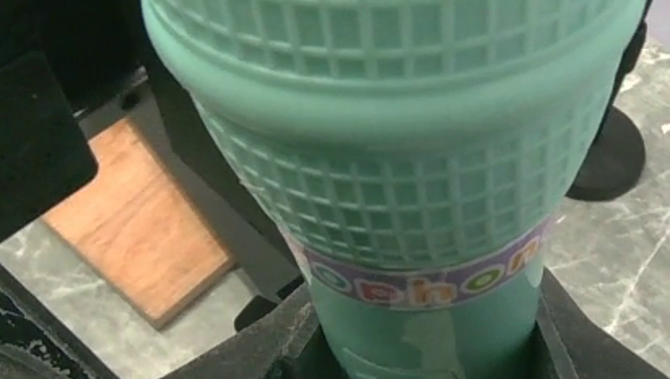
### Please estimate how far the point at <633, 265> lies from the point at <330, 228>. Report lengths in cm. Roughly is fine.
53 centimeters

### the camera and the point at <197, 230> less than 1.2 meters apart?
Yes

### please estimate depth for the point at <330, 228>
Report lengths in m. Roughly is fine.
The depth is 0.07 meters.

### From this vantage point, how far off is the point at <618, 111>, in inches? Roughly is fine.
I'd estimate 24 inches.

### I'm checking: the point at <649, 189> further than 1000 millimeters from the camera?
No

